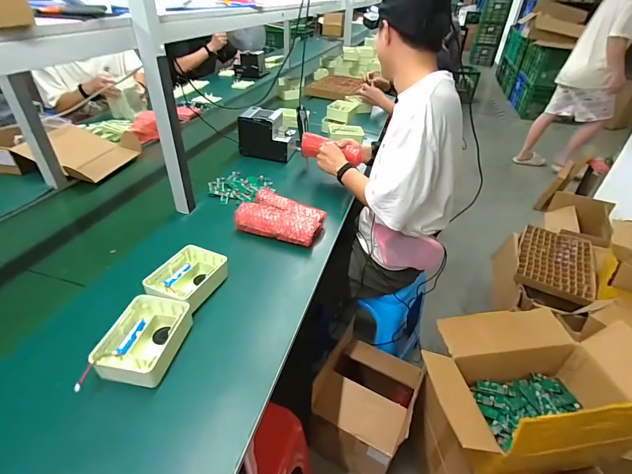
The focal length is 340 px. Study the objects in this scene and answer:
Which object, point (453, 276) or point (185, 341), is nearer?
point (185, 341)

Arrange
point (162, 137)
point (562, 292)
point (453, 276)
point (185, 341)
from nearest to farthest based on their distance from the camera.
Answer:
point (185, 341)
point (162, 137)
point (562, 292)
point (453, 276)

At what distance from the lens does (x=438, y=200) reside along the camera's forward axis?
91.0 centimetres

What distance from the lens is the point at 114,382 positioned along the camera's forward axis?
57.4cm

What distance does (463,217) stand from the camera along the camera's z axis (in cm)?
179.8

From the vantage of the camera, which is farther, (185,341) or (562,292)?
(562,292)

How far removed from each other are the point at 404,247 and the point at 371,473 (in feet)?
2.270

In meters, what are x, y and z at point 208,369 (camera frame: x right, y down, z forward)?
(-0.207, 0.254, 0.651)

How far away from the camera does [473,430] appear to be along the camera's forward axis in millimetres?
668

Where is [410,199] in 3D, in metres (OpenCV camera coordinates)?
(0.233, -0.094, 0.839)

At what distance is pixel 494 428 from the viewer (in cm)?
82.9

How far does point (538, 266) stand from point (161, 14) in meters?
1.616

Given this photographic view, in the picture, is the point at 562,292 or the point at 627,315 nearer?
the point at 627,315

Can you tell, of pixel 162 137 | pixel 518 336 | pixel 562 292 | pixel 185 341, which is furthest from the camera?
pixel 562 292

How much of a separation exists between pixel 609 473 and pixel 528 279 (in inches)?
26.65

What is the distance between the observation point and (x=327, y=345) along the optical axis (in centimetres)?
129.7

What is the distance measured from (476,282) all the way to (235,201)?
1434 millimetres

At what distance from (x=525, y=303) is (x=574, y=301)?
0.172 metres

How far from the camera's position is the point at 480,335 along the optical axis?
2.917ft

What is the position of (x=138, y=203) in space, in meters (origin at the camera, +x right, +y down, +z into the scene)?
(-0.580, -0.110, 1.107)

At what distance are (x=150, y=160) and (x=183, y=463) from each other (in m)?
1.010

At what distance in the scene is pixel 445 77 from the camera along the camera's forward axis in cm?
83.8

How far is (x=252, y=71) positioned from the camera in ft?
7.484
